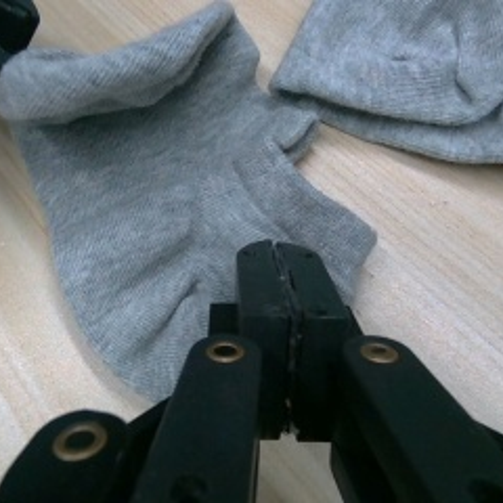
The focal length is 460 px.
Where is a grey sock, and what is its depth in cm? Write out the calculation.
Position in the image: (162, 147)
Edges: (53, 245), (313, 113)
Apparent size = sqrt((313 - 53)^2 + (245 - 113)^2) = 292 px
Real size ≈ 8.0 cm
Depth = focal length * real size / apparent size = 460 * 8.0 / 292 = 12.6 cm
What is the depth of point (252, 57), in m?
0.13
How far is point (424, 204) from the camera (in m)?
0.13
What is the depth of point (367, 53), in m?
0.14
